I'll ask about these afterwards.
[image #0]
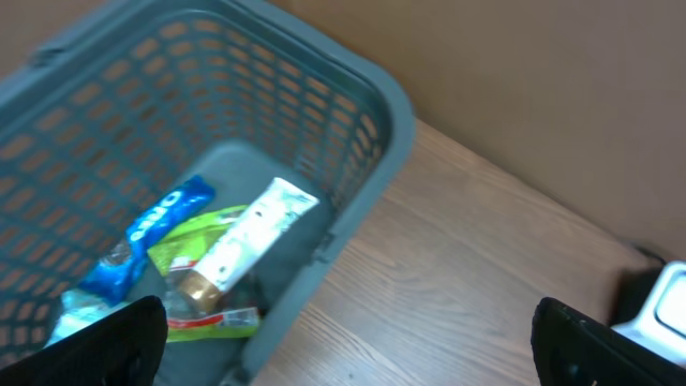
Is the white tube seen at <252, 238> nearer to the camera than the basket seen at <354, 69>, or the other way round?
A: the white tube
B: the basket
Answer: B
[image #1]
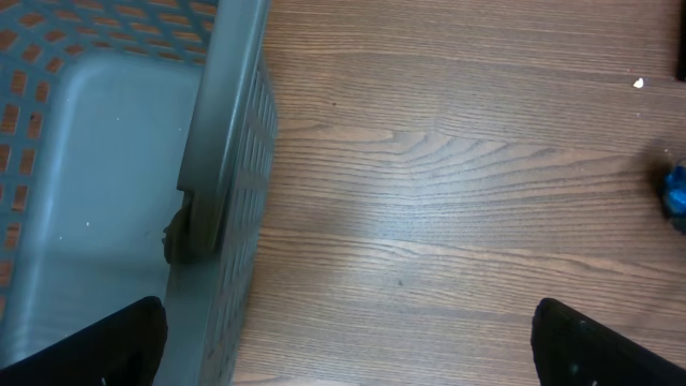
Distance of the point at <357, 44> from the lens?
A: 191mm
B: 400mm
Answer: B
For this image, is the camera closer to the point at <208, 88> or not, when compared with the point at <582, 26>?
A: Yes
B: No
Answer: A
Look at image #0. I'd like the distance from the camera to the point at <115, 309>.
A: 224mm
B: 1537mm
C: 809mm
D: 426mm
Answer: D
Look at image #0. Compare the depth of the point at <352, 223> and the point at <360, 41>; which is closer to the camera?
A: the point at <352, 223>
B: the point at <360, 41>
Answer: A
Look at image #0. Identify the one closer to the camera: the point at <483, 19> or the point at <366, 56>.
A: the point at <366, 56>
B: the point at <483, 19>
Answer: B
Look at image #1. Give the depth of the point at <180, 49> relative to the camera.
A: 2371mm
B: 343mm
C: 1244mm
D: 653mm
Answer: B
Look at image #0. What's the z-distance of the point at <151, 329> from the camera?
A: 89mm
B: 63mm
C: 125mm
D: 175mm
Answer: A
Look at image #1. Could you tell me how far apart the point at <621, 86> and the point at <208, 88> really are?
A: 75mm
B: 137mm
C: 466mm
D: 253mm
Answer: C
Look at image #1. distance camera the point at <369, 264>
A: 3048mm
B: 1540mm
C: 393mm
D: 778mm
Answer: C
